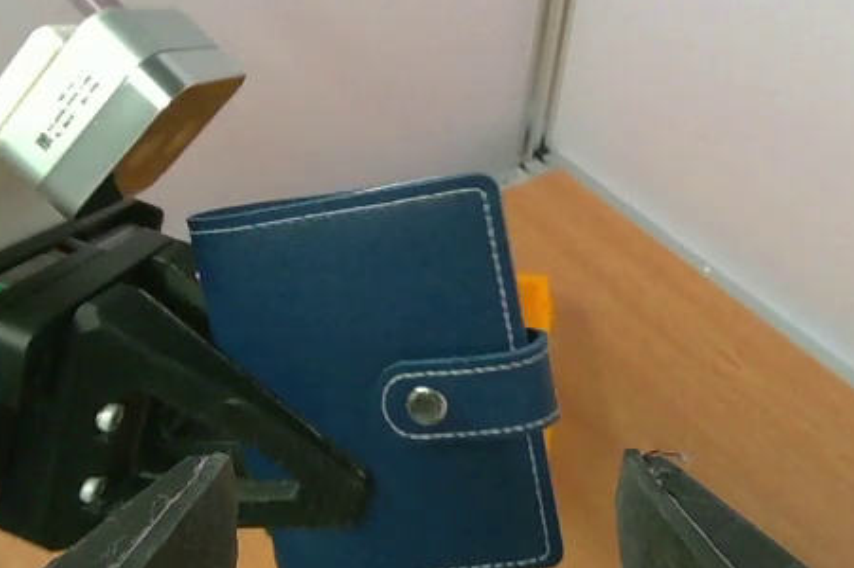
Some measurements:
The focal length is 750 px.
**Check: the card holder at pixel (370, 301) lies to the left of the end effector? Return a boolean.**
true

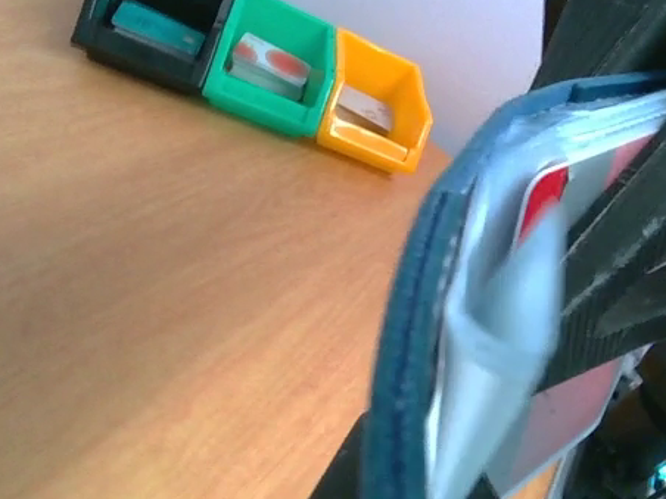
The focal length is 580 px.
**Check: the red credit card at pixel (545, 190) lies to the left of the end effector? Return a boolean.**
false

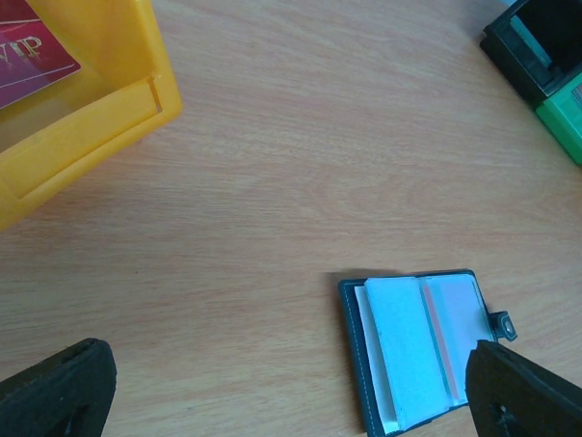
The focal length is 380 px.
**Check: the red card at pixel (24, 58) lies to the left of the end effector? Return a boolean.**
true

